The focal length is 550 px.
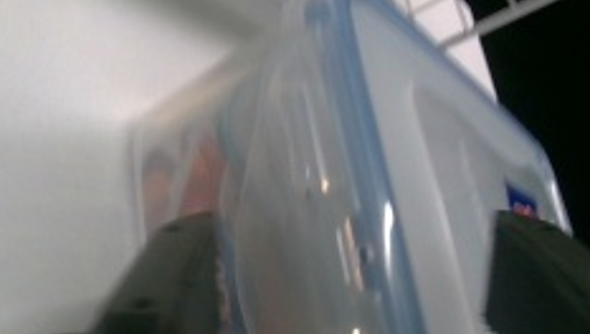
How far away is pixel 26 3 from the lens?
130 mm

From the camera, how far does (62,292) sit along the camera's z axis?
0.11m

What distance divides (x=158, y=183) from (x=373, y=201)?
56 millimetres

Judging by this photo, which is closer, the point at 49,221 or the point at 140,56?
the point at 49,221

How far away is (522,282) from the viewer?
3.37 inches

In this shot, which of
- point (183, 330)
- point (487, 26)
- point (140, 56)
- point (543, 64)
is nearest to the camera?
point (183, 330)

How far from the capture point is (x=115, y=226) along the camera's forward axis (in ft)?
0.39

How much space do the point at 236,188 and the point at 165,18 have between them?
90 millimetres

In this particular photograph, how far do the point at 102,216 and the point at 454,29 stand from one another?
0.40m

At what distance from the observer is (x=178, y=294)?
0.07 metres

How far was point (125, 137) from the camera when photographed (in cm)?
13.1

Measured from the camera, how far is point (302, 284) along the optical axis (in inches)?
3.42

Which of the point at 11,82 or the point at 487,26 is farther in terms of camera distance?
the point at 487,26

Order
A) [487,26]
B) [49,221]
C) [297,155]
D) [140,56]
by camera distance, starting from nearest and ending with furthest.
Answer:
1. [297,155]
2. [49,221]
3. [140,56]
4. [487,26]

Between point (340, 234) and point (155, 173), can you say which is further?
point (155, 173)

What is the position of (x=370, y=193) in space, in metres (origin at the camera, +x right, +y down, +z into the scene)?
(0.011, 0.004, 0.082)

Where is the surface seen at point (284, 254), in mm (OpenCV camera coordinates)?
(-2, 15, 90)

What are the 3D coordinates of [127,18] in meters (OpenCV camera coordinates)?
(-0.046, -0.041, 0.156)

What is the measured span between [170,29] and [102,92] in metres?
0.04

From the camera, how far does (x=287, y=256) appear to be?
3.52 inches

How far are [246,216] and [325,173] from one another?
0.71 inches

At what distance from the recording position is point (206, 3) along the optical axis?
19.0cm

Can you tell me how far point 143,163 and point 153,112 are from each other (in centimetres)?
2.5
